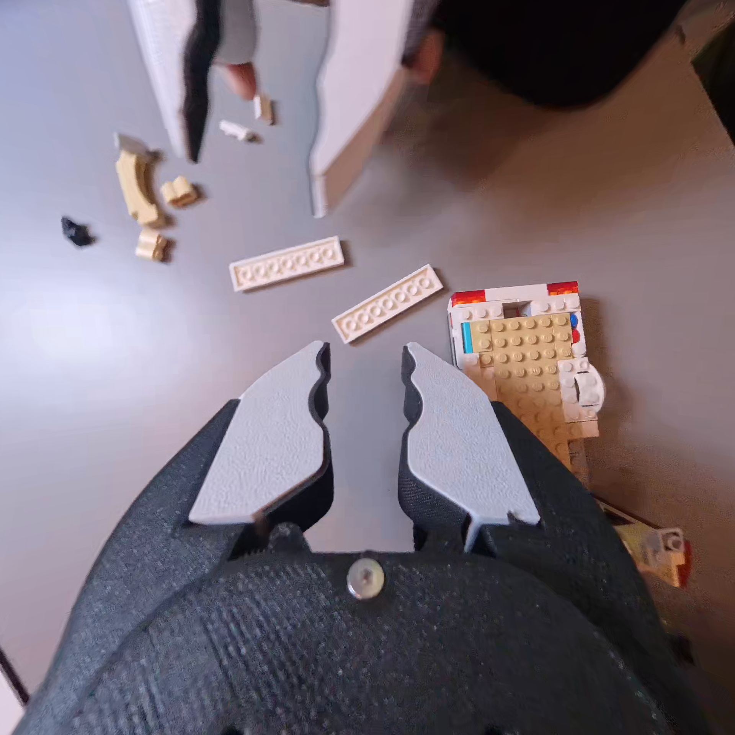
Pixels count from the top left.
* **distance camera to the spot at (x=663, y=530):** 4.4 inches
* **line length the spot at (x=517, y=277) to the spot at (x=449, y=432):** 5.4 inches
* **the spot at (x=293, y=448) depth from viewpoint:** 3.1 inches
* **nearest to cam (the spot at (x=474, y=330)|the spot at (x=129, y=583)):** the spot at (x=129, y=583)
